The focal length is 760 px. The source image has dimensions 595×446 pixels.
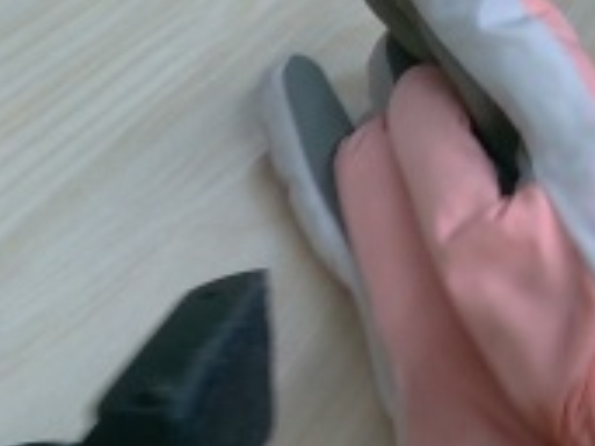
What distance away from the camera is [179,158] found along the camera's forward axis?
0.778 ft

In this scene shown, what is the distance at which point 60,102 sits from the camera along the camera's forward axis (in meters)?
0.243

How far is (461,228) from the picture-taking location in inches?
6.62

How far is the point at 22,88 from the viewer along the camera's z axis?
0.244 metres

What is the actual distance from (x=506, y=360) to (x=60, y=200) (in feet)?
0.438

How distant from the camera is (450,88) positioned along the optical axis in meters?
0.187

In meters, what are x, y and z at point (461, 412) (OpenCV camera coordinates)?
(0.040, 0.046, 0.176)

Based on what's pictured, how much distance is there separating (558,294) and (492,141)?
1.72 inches

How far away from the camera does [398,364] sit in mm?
187

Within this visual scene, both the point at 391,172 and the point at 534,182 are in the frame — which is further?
the point at 391,172

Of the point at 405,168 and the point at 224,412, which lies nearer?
the point at 224,412

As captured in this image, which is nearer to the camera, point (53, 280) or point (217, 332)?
point (217, 332)

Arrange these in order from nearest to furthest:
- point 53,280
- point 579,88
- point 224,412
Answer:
point 224,412 < point 579,88 < point 53,280

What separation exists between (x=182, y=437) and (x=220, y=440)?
0.036 feet

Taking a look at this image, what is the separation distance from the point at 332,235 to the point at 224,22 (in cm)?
9.7

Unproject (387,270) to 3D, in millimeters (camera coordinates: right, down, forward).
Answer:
(24, 12, 194)

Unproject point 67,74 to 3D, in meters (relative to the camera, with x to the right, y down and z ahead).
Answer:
(-0.068, -0.045, 0.248)

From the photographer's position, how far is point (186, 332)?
8.3cm

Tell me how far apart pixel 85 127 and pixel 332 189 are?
77mm

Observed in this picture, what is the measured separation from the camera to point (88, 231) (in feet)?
0.723

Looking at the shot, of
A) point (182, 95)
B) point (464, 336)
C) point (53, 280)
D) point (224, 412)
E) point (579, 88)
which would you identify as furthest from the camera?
point (182, 95)

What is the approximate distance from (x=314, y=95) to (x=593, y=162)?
0.102 metres

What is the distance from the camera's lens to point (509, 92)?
16.4cm
